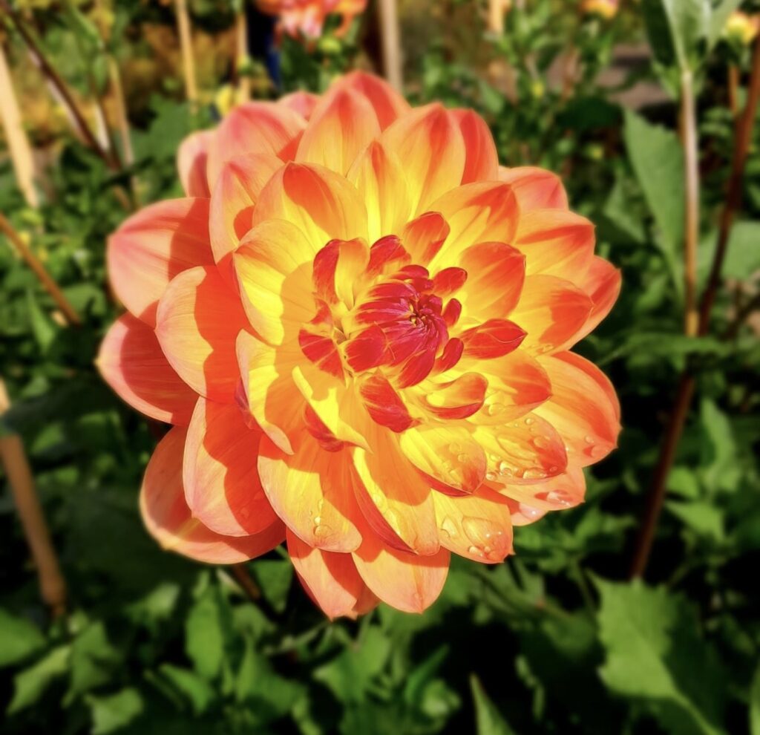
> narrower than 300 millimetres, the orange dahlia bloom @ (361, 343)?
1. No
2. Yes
2. Yes
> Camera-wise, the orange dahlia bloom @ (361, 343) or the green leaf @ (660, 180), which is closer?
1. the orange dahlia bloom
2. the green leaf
1. the orange dahlia bloom
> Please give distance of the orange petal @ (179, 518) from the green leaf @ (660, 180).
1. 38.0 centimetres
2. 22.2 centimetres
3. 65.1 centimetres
2. 22.2 centimetres
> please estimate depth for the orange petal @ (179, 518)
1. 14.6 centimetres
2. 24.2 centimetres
2. 24.2 centimetres
